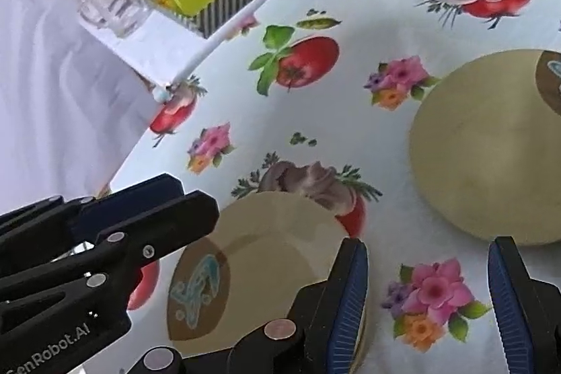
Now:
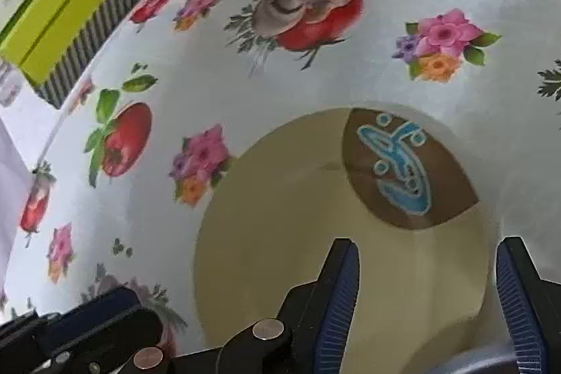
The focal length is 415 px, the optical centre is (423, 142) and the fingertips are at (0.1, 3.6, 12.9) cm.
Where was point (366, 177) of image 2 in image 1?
[554, 93]
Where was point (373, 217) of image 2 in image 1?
[559, 117]
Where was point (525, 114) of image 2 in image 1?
out of view
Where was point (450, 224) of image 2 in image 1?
out of view
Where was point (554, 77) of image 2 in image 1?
out of view
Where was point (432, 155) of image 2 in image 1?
out of view
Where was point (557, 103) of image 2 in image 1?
out of view
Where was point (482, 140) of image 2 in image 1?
out of view
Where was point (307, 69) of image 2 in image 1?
[492, 29]
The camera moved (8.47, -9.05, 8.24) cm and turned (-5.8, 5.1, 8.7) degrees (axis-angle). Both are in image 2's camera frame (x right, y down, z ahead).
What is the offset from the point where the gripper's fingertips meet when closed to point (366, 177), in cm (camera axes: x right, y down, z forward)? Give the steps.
Match in image 1: (554, 93)
Lens distortion: small
Corrected for the turn = (554, 93) rotated by (5.8, -5.1, -8.7) degrees = (505, 35)
Shift in y = 35 − 177 = -142 px
Pixels from centre = 35 − 142 = -107 px
Depth = (focal length × move down − pixels from centre × move ahead) ÷ shift = (415 × (-9.05) − (-107) × 8.24) ÷ (-142) = (-3755.75 − (-881.68)) ÷ (-142) = -2874.07 ÷ (-142) = 20.2 cm
Right of the camera = (x − centre x) × depth ÷ focal length = (366 − 423) × 20.2 ÷ 415 = -2.8 cm
Down from the camera = (y − centre y) × depth ÷ focal length = (177 − 142) × 20.2 ÷ 415 = 1.7 cm
From the fingertips = (right, down, depth) − fingertips = (-2.8, 1.7, 20.2) − (0.1, 3.6, 12.9) = (-2.9, -1.9, 7.3) cm
If I closed now, would that point be between the fingertips? no
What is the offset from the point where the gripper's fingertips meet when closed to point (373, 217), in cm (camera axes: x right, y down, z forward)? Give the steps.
Match in image 1: (559, 117)
Lens distortion: small
Corrected for the turn = (559, 117) rotated by (5.8, -5.1, -8.7) degrees = (512, 58)
Shift in y = 58 − 217 = -159 px
Pixels from centre = 58 − 142 = -84 px
Depth = (focal length × move down − pixels from centre × move ahead) ÷ shift = (415 × (-9.05) − (-84) × 8.24) ÷ (-159) = (-3755.75 − (-692.16)) ÷ (-159) = -3063.59 ÷ (-159) = 19.3 cm
Right of the camera = (x − centre x) × depth ÷ focal length = (373 − 423) × 19.3 ÷ 415 = -2.3 cm
Down from the camera = (y − centre y) × depth ÷ focal length = (217 − 142) × 19.3 ÷ 415 = 3.5 cm
From the fingertips = (right, down, depth) − fingertips = (-2.3, 3.5, 19.3) − (0.1, 3.6, 12.9) = (-2.4, -0.1, 6.4) cm
If I closed now, would that point be between the fingertips? no
